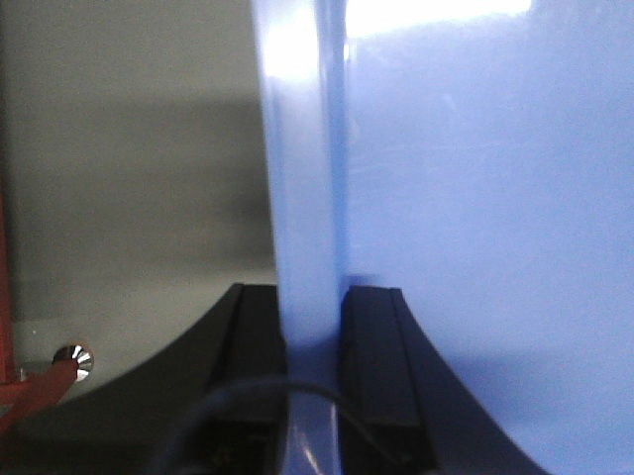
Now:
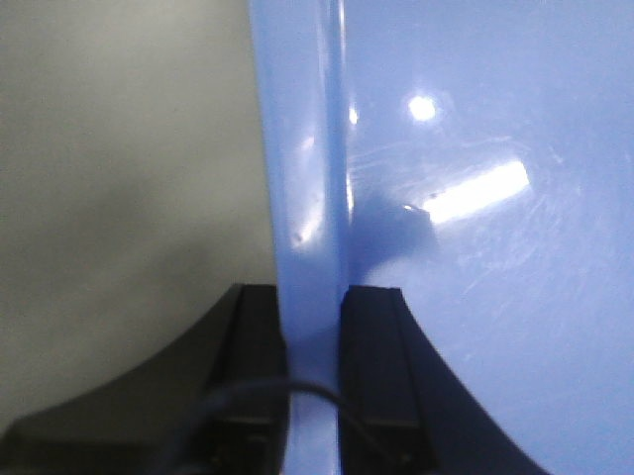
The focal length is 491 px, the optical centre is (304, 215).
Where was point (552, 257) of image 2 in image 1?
[552, 258]
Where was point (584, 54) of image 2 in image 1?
[583, 55]
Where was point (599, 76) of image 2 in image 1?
[598, 77]
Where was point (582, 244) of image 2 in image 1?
[583, 245]
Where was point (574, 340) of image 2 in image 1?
[575, 341]
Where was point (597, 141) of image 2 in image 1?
[597, 141]
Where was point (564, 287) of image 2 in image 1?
[564, 287]
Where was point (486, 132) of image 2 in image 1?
[486, 132]
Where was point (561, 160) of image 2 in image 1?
[560, 161]
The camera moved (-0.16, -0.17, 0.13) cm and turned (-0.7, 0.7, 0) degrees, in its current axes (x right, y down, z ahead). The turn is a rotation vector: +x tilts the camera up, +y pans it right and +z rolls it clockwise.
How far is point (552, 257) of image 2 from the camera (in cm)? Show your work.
Match in image 1: (552, 258)
Lens distortion: small
Without the rotation = (552, 258) rotated by (0.7, -0.7, 0) degrees = (544, 252)
Shift in x = 544 − 552 = -8 px, too small to triangulate
Estimated depth ≈ 14.9 cm
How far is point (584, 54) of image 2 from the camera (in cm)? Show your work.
Match in image 1: (583, 55)
Lens distortion: small
Without the rotation = (583, 55) rotated by (0.7, -0.7, 0) degrees = (576, 49)
Shift in x = 576 − 584 = -8 px, too small to triangulate
Estimated depth ≈ 13.9 cm
